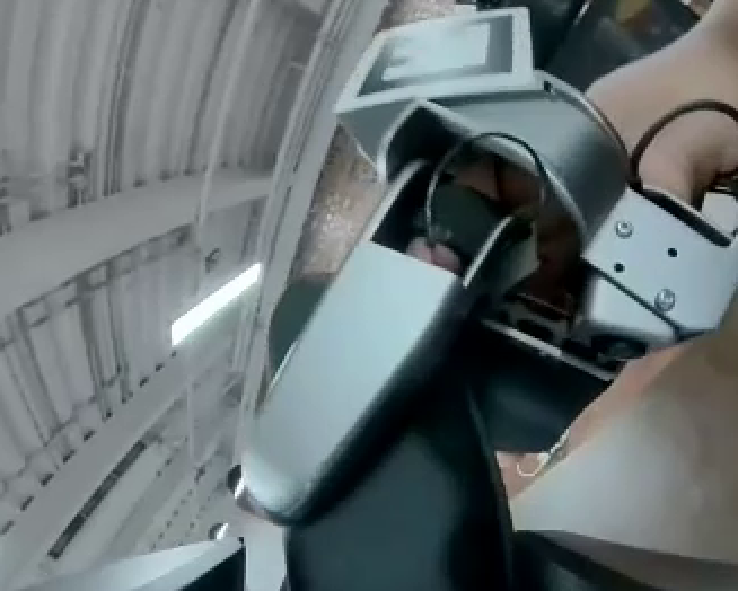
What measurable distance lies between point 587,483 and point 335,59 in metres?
3.789

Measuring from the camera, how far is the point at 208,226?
3.083m

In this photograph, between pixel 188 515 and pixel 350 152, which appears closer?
pixel 350 152

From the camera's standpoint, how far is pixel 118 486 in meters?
2.353

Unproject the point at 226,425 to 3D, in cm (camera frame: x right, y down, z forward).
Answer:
(-231.7, 201.9, 498.3)

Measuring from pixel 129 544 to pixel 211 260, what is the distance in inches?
141.60

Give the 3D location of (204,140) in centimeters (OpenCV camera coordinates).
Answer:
(-129.0, -126.1, 254.6)

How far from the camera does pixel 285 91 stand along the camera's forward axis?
327.4cm

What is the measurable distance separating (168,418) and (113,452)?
1.205 metres

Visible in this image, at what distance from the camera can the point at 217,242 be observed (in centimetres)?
337.6

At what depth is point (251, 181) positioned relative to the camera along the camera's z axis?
9.784ft

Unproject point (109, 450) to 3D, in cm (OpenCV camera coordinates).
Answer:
(-221.1, 120.0, 227.6)

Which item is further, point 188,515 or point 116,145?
point 188,515

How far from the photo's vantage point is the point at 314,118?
11.129 feet

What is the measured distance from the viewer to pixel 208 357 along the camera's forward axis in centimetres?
361.6

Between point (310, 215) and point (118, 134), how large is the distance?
227.9 centimetres

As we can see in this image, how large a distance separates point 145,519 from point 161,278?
3.077m

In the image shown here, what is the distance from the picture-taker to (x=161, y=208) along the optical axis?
2.023m

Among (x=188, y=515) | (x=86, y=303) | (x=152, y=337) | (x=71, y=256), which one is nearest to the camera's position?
(x=71, y=256)

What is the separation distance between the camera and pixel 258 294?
4169 millimetres

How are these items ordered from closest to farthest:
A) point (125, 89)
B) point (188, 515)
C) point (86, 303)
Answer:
point (125, 89), point (86, 303), point (188, 515)

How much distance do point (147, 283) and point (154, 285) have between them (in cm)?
10.6

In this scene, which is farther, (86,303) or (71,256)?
(86,303)
